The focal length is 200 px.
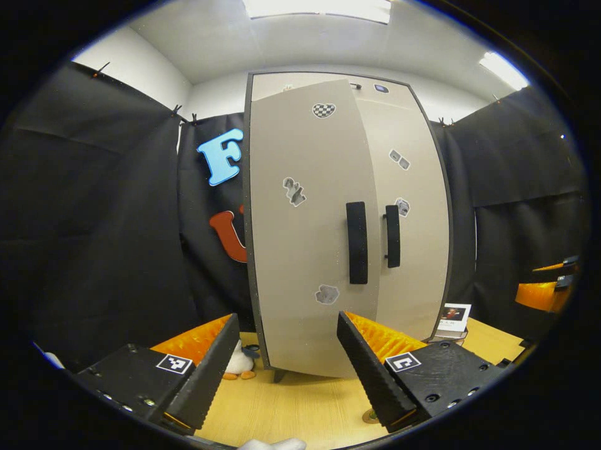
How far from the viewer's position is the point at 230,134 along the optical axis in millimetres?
982

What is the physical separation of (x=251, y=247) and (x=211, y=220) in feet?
2.25

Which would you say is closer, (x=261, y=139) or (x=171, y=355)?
(x=171, y=355)

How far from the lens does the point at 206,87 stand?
1195mm

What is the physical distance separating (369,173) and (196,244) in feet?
3.18

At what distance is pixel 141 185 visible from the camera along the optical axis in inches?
25.58

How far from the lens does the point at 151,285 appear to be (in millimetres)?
665

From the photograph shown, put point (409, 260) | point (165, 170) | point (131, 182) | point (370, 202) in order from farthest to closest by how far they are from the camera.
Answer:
1. point (165, 170)
2. point (131, 182)
3. point (409, 260)
4. point (370, 202)

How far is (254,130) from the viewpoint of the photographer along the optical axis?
0.41 m

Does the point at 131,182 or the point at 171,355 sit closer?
the point at 171,355

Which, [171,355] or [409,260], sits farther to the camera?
[409,260]

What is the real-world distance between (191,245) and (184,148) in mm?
627

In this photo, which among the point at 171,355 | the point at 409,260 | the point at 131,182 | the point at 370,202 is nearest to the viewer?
the point at 171,355

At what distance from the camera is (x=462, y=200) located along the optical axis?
885mm

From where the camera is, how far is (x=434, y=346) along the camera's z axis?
0.210ft

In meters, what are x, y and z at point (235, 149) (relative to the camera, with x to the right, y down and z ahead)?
(-0.352, -0.473, 0.993)

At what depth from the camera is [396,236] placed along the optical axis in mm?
331

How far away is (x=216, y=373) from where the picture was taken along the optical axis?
0.237 ft

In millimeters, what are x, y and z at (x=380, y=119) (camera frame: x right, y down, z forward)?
(192, -286, 391)

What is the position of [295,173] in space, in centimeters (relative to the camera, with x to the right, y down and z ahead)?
(-0.8, -11.1, 37.3)

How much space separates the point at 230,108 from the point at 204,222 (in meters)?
0.86

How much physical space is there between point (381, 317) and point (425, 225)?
0.26 m

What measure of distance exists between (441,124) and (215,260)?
161.0cm
